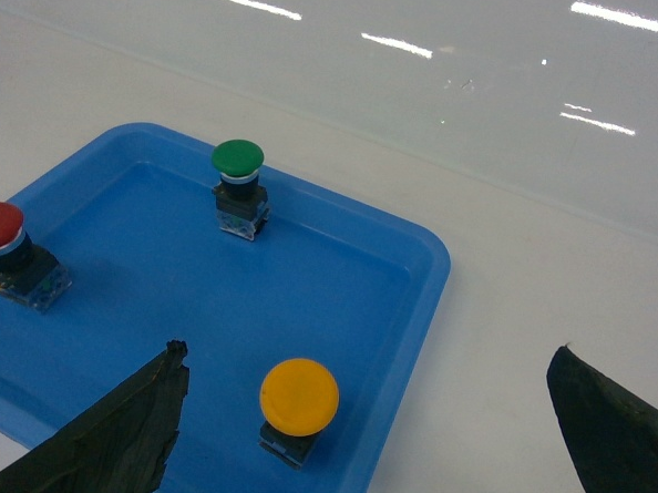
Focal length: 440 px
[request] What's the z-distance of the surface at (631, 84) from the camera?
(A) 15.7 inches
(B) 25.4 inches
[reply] (A) 15.7 inches
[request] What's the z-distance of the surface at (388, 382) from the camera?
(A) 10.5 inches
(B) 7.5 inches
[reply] (A) 10.5 inches
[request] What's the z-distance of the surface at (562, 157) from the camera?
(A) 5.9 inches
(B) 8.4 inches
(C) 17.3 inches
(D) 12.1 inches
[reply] (C) 17.3 inches
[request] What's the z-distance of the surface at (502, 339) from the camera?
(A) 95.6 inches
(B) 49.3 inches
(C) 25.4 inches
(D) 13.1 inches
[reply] (D) 13.1 inches
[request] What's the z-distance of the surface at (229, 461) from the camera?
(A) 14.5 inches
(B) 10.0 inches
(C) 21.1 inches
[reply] (B) 10.0 inches
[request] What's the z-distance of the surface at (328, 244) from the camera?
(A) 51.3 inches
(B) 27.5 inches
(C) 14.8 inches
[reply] (C) 14.8 inches
